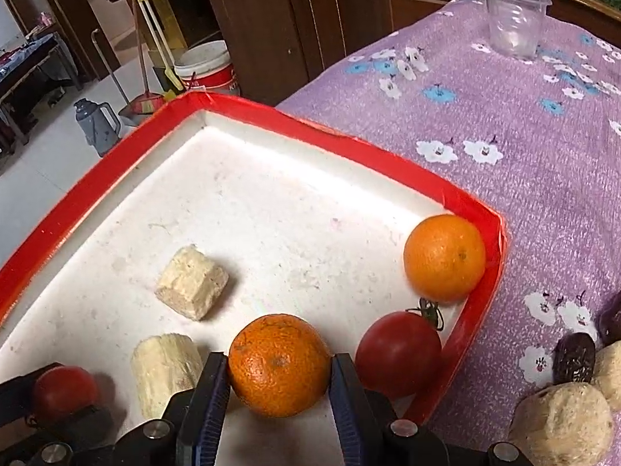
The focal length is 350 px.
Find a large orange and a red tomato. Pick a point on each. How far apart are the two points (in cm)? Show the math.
Large orange: at (278, 357), depth ≈ 10.9 cm
Red tomato: at (399, 354), depth ≈ 10.8 cm
Gap in the image plane ≈ 3.9 cm
Depth gap = 10.9 - 10.8 = 0.1 cm
Distance = sqrt(gap in the image plane^2 + depth gap^2) = sqrt(3.9^2 + 0.1^2) = 3.9 cm
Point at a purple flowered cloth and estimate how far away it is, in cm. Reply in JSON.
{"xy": [560, 140], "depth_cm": 17.6}
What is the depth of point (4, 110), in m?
2.217
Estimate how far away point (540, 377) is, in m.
0.115
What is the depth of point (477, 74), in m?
0.237
